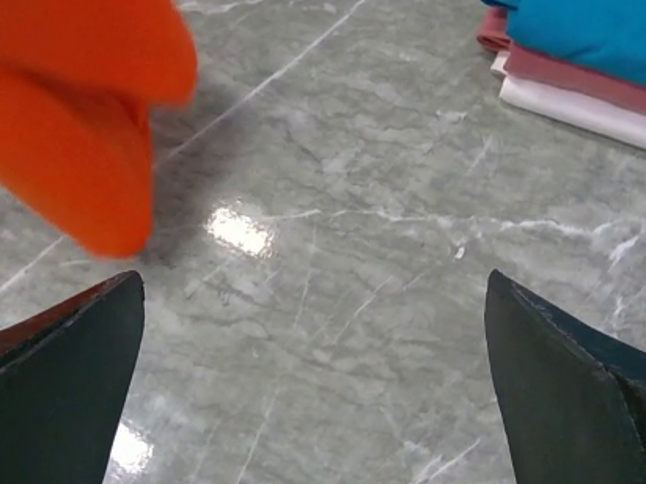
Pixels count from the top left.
what is distance of the point at <396, 157> to the camera
In cm, please.
36.3
Depth reading at the point at <367, 473>, in cm?
32.6
What's the range from the camera to the point at <458, 60>, in cm?
37.5
How far does the point at <225, 450> lie from the point of view of this shot, in cm?
33.1
what is distance of the point at <346, 476> to the camera
In cm, please.
32.6
Work out how far the point at <225, 450> is from the point at <458, 60>. In cm, please.
26.3
